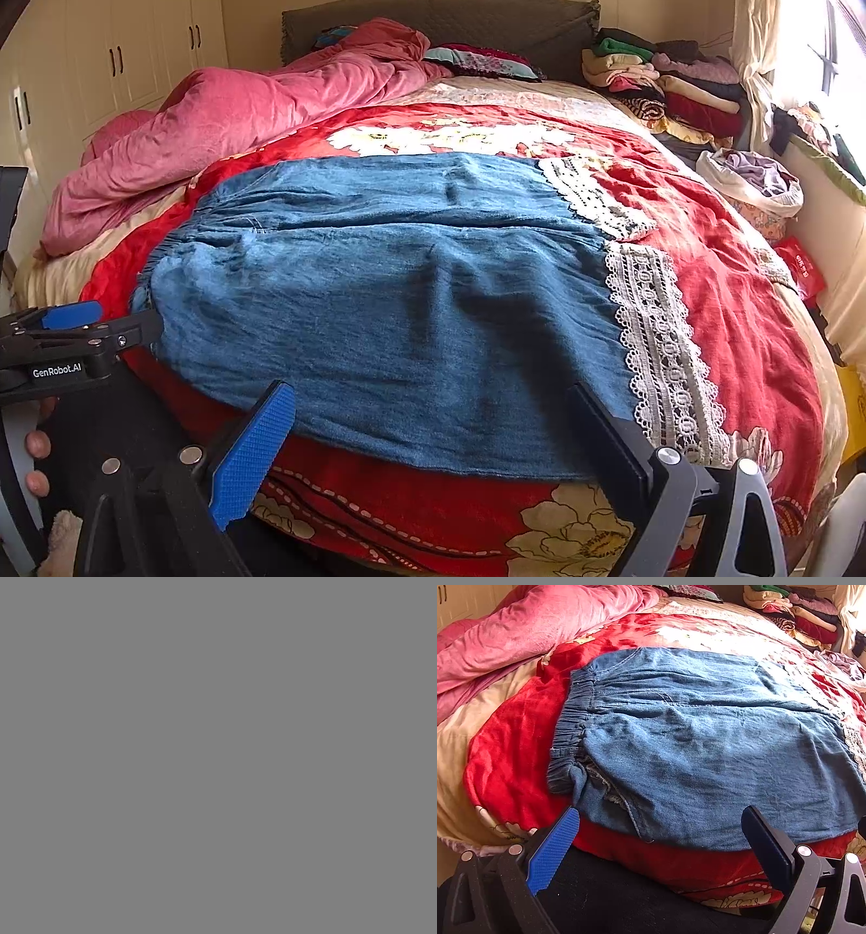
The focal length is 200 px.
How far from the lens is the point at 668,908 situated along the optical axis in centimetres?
14.1

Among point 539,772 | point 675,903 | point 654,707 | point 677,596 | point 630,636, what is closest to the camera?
point 675,903

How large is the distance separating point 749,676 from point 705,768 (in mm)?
242

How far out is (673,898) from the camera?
0.16 metres

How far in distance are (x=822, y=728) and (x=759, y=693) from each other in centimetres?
12.2

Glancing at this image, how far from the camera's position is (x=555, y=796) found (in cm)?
17.8

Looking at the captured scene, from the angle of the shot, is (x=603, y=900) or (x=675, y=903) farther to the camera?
(x=675, y=903)

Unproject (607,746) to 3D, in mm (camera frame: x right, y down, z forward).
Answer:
(-42, -12, 184)

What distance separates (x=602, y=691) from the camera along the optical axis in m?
0.24

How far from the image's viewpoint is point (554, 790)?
6.94 inches

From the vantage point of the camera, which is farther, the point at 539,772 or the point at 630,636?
the point at 630,636

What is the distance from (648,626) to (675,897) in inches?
22.36

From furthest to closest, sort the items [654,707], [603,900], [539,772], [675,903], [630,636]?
[630,636] > [654,707] > [539,772] > [675,903] > [603,900]

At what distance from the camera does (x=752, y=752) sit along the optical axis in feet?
0.66

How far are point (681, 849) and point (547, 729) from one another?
199mm

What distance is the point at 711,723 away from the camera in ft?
0.72

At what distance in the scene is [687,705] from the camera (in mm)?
241

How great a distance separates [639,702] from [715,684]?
0.413 ft

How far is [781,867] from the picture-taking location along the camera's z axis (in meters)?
0.06

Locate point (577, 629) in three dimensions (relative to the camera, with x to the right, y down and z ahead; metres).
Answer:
(-0.199, -0.340, 0.425)

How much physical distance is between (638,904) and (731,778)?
0.14 meters

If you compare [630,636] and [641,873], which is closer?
[641,873]

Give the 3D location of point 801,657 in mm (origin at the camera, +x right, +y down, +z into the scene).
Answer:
(516, -350, 482)
